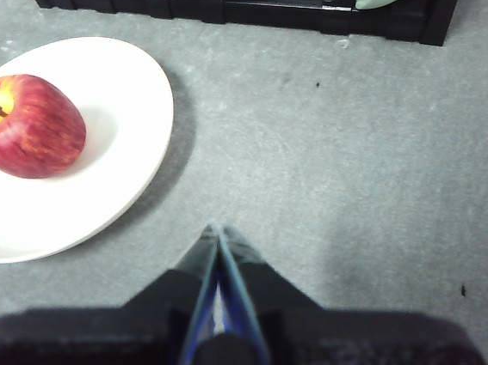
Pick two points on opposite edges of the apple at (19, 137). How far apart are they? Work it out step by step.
Actual size ≈ 6.5 cm
Edge pixels: (0, 169), (52, 85)
Size in pixels = √((52 - 0)² + (169 - 85)²) = 99 px
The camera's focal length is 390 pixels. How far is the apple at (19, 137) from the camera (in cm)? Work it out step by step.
Distance from the camera = focal length · actual size / size in pixels = 390 · 6.5 / 99 = 25.6 cm
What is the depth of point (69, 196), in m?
0.28
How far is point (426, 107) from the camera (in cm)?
26.7
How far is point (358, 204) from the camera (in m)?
0.24
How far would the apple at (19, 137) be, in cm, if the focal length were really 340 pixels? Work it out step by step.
Distance from the camera = focal length · actual size / size in pixels = 340 · 6.5 / 99 = 22.3 cm
